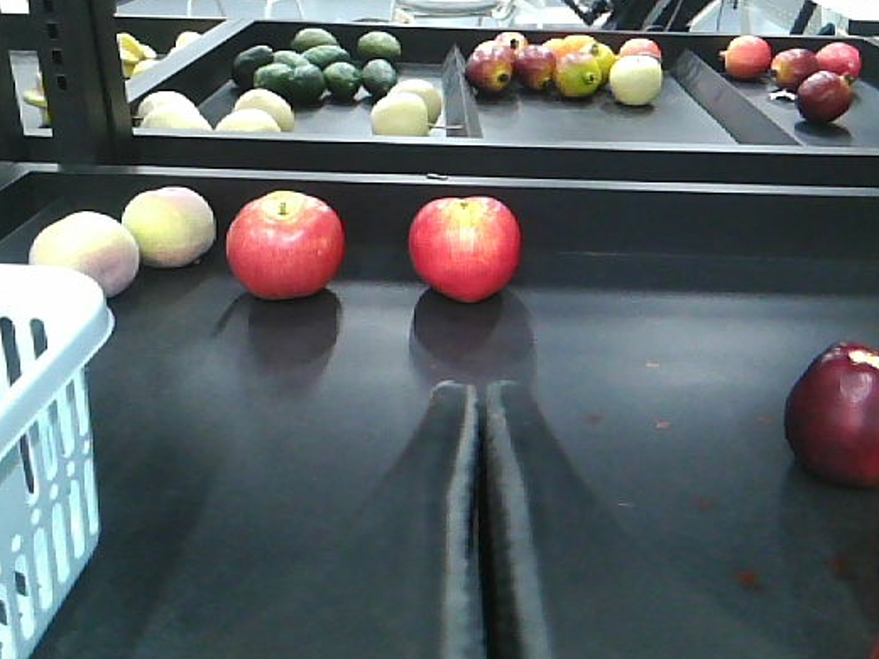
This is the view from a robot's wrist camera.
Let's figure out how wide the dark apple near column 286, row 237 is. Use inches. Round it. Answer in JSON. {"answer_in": 4}
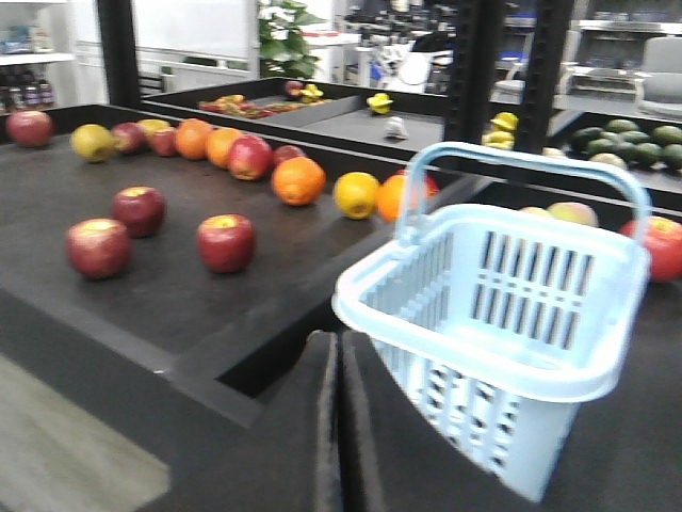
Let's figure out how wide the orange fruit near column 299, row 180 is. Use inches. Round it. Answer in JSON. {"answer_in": 4}
